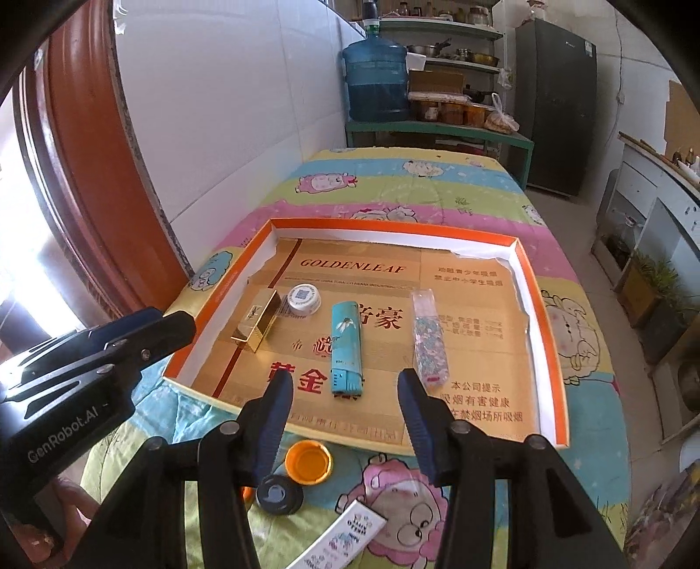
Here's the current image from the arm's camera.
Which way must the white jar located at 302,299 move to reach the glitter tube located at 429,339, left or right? Right
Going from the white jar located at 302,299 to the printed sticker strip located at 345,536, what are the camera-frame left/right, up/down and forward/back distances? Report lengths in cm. 3.9 centimetres to the right, 14.1 centimetres down and 12.4 centimetres back
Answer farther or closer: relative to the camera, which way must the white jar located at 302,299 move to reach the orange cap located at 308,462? Closer
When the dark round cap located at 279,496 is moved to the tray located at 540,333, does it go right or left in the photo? Right
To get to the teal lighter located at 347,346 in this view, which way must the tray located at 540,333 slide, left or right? Left
